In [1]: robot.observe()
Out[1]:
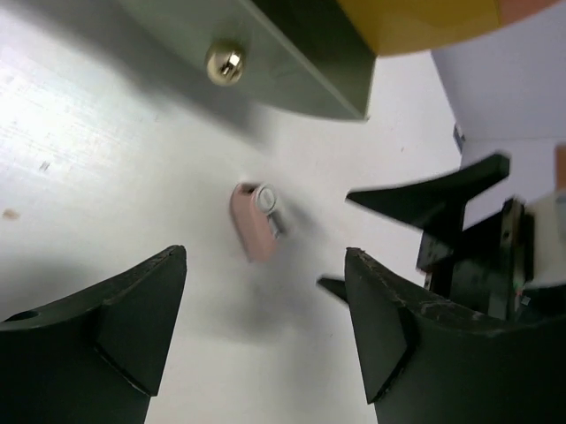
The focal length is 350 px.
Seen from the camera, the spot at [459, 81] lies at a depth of 73 cm.
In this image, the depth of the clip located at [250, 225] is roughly 28 cm.
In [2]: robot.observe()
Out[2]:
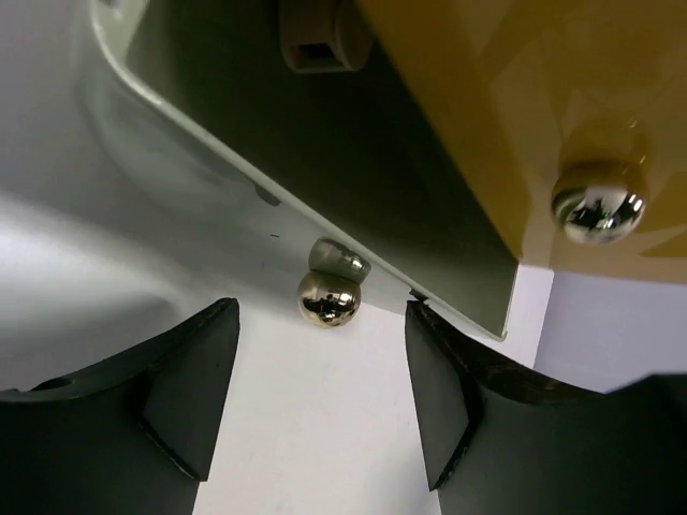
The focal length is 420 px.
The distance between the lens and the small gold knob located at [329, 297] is 15 cm.
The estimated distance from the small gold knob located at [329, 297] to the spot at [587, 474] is 11 cm.
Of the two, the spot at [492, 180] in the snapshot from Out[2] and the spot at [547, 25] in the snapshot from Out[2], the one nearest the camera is the spot at [547, 25] in the snapshot from Out[2].
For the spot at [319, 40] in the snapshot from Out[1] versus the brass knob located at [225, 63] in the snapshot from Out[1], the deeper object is the spot at [319, 40] in the snapshot from Out[1].
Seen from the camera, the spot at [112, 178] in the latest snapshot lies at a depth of 14 cm.
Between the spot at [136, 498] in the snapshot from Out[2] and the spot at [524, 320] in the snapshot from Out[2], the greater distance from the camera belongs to the spot at [524, 320] in the snapshot from Out[2].
